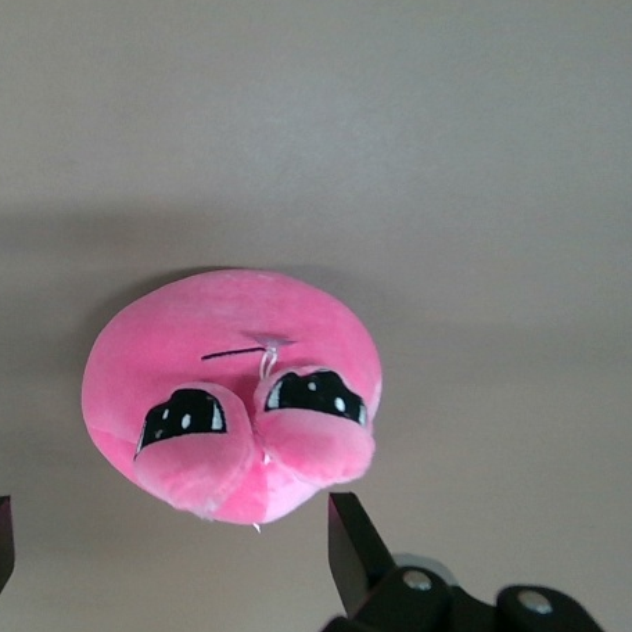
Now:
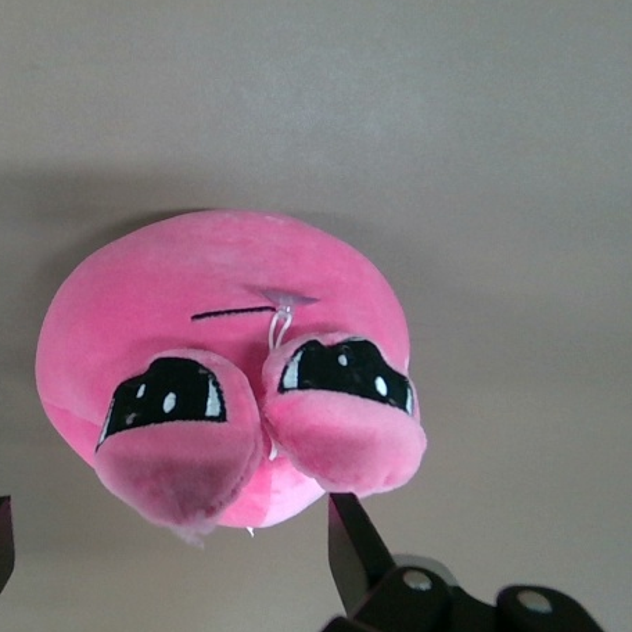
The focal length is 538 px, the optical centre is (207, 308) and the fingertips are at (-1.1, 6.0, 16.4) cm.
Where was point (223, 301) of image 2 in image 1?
[225, 344]
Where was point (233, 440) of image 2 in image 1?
[231, 446]
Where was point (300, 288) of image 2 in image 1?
[284, 332]
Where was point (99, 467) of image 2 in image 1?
[136, 471]
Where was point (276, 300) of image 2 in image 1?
[265, 342]
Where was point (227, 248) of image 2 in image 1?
[228, 303]
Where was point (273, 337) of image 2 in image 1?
[263, 371]
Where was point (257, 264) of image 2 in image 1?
[251, 314]
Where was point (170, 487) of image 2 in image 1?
[188, 481]
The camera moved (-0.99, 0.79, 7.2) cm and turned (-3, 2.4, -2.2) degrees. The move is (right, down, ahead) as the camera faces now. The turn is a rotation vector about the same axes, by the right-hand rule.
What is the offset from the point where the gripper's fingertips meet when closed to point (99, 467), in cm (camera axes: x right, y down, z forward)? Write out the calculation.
Match in image 1: (136, 471)
Lens distortion: small
With the camera's turn undone = (136, 471) rotated by (3, -2.4, 2.2) degrees = (108, 438)
Parallax in y = 438 - 467 = -29 px
Pixels from centre = 438 - 308 = 130 px
Depth = (focal length * move down - pixels from centre * move ahead) / parallax = (538 * 0.79 - 130 * 7.2) / (-29) = (425.02 - 936) / (-29) = -510.98 / (-29) = 17.6 cm
Right of the camera = (x - centre x) * depth / focal length = (99 - 207) * 17.6 / 538 = -3.5 cm
Down from the camera = (y - centre y) * depth / focal length = (467 - 308) * 17.6 / 538 = 5.2 cm
From the fingertips = (right, down, depth) - fingertips = (-3.5, 5.2, 17.6) - (-1.1, 6.0, 16.4) = (-2.4, -0.8, 1.2) cm
If I closed now, would that point be between the fingertips? maybe
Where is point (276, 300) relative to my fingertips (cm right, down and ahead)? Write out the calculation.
Match in image 1: (265, 342)
Lens distortion: small
With the camera's turn undone = (265, 342) rotated by (3, -2.4, 2.2) degrees = (241, 315)
Parallax in x = 241 - 276 = -35 px
Pixels from centre = 241 - 207 = 34 px
Depth = (focal length * move right - pixels from centre * move ahead) / parallax = (538 * (-0.99) - 34 * 7.2) / (-35) = (-532.62 - 244.8) / (-35) = -777.42 / (-35) = 22.2 cm
Right of the camera = (x - centre x) * depth / focal length = (276 - 207) * 22.2 / 538 = 2.8 cm
Down from the camera = (y - centre y) * depth / focal length = (300 - 308) * 22.2 / 538 = -0.3 cm
From the fingertips = (right, down, depth) - fingertips = (2.8, -0.3, 22.2) - (-1.1, 6.0, 16.4) = (3.9, -6.3, 5.8) cm
If I closed now, would that point be between the fingertips? no
